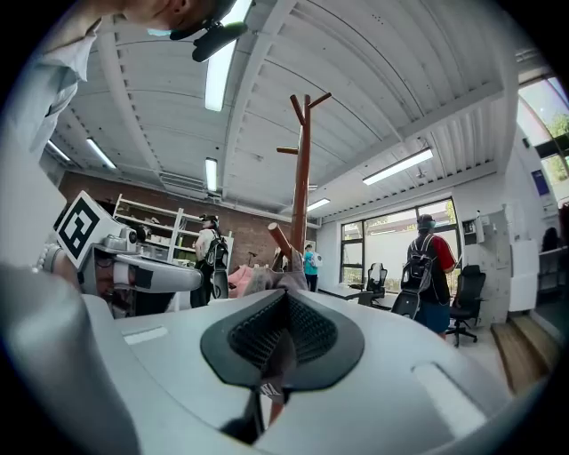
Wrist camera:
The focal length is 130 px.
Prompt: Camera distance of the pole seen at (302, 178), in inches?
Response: 11.9 in

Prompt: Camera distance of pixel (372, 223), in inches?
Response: 143.5 in

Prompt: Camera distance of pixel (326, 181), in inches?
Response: 104.2 in

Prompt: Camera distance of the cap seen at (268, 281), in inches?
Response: 6.6 in

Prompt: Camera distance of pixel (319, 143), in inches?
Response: 74.5 in

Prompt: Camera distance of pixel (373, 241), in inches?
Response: 139.6 in

